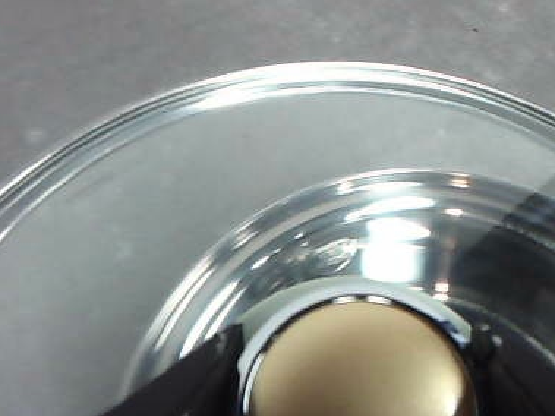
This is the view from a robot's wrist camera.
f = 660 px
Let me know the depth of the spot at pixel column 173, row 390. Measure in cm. The camera depth at the spot at pixel column 173, row 390 is 10.3 cm.
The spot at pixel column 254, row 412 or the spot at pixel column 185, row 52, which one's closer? Between the spot at pixel column 185, row 52 and the spot at pixel column 254, row 412, the one more in the foreground is the spot at pixel column 254, row 412.
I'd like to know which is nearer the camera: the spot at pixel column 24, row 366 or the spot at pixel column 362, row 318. Between the spot at pixel column 24, row 366 and the spot at pixel column 362, row 318, the one closer to the camera is the spot at pixel column 362, row 318.
